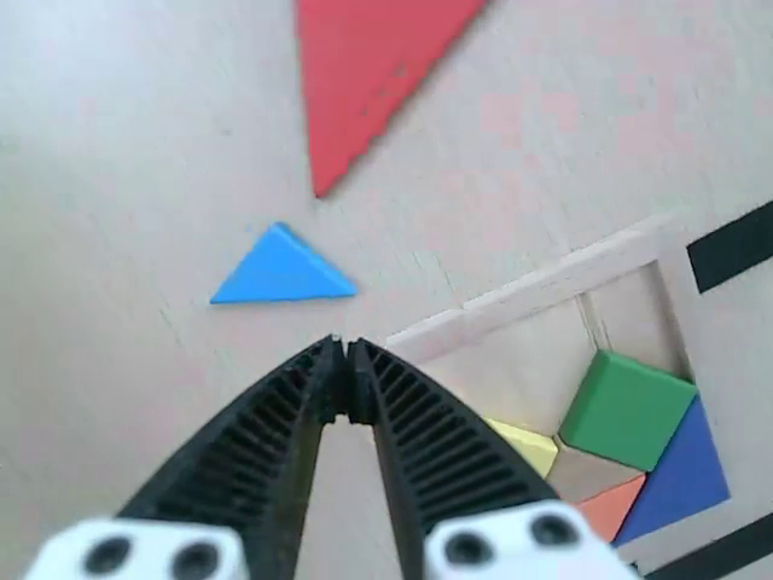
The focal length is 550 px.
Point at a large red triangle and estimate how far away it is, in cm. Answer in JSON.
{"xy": [368, 67], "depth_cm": 16.5}
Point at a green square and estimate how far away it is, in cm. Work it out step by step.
Pixel: (627, 407)
Edges: (577, 390), (672, 434)
Apparent size = √((672 − 577)² + (434 − 390)²) = 105 px
Real size ≈ 4.0 cm
Distance from the camera = focal length × real size ÷ apparent size = 550 × 4.0 ÷ 105 = 21.0 cm
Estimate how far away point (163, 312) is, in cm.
18.5
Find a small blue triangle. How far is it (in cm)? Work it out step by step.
Pixel: (284, 270)
Edges: (280, 222), (284, 300)
Apparent size = √((284 − 280)² + (300 − 222)²) = 78 px
Real size ≈ 2.5 cm
Distance from the camera = focal length × real size ÷ apparent size = 550 × 2.5 ÷ 78 = 17.6 cm
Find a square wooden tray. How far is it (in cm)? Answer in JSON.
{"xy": [532, 291], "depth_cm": 19.1}
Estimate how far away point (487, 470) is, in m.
0.09
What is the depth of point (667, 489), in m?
0.21
